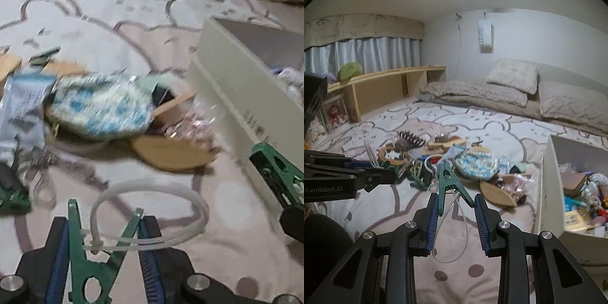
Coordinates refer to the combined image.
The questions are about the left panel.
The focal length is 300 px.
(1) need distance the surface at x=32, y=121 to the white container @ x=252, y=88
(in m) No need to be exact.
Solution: 0.26 m
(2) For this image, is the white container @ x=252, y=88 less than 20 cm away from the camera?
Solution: no
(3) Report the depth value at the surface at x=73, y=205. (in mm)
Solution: 121 mm
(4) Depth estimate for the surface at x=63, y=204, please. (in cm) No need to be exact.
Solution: 27 cm
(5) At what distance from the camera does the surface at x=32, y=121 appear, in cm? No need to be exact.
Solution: 31 cm
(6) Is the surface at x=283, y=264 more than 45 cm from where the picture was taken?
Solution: no
